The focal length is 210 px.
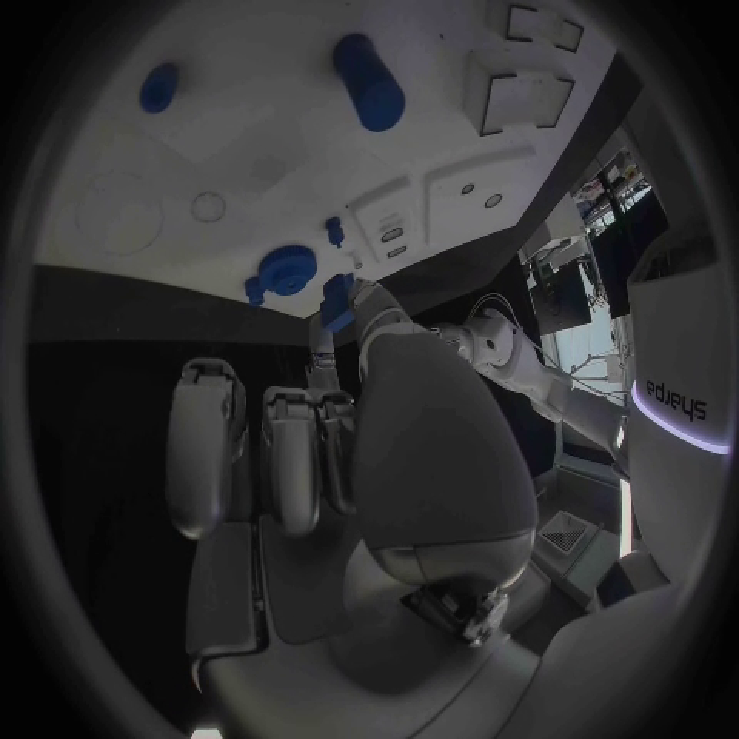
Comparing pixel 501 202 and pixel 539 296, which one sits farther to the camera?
pixel 539 296

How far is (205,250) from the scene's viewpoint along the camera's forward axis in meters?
0.124

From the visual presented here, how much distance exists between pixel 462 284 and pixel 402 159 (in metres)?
0.456

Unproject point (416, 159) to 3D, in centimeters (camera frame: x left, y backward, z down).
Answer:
(-3.8, -12.1, -12.5)

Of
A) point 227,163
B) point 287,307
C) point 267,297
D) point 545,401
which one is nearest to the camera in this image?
point 227,163

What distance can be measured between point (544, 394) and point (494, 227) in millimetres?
402

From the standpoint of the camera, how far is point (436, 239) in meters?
0.235

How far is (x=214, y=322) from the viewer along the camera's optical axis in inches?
9.44

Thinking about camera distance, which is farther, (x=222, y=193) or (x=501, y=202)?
(x=501, y=202)

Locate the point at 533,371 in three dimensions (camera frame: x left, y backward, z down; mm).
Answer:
(-400, -397, 5)

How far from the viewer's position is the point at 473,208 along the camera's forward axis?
0.602 feet

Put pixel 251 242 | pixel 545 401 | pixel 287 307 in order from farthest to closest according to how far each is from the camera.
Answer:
pixel 545 401 → pixel 287 307 → pixel 251 242

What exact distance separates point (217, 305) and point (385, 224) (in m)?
0.205

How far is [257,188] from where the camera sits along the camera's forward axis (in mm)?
103

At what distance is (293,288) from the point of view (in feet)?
0.664

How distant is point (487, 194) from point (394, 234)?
0.105m

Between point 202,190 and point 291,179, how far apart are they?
0.057 m

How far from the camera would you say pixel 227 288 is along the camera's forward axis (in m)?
0.183

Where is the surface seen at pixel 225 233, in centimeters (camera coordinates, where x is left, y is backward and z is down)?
(10.5, -12.2, -8.2)

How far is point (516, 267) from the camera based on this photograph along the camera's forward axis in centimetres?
114.6

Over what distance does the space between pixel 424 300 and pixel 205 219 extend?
1.732 feet

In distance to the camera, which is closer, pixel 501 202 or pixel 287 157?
pixel 287 157

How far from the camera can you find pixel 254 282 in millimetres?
188
